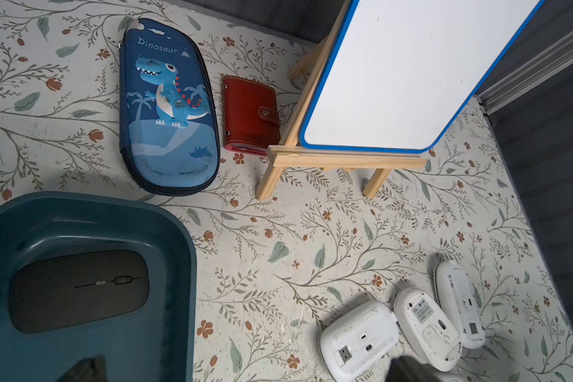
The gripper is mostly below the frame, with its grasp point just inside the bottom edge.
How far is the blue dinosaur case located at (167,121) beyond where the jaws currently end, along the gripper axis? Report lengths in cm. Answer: 27.7 centimetres
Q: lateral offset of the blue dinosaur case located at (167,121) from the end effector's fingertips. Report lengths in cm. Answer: left 8.4 centimetres
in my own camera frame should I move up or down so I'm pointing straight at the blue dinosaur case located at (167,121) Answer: up
